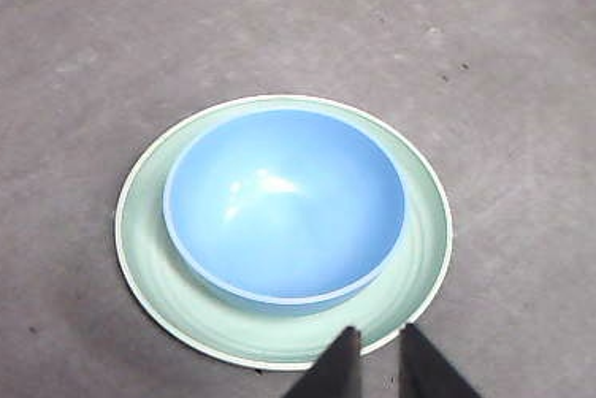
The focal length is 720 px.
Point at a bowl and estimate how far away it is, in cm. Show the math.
Position in the image: (282, 200)
Endpoints: (164, 211), (404, 211)
Apparent size = 404 - 164 = 240 px
Actual size: about 14.3 cm
Depth = focal length * actual size / apparent size = 720 * 14.3 / 240 = 42.9 cm
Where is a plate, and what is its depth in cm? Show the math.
Position in the image: (248, 338)
Endpoints: (116, 232), (452, 232)
Apparent size = 452 - 116 = 336 px
Actual size: about 20.7 cm
Depth = focal length * actual size / apparent size = 720 * 20.7 / 336 = 44.4 cm
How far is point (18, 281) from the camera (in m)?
0.410
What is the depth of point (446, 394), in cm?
9.5
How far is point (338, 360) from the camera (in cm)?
10.7
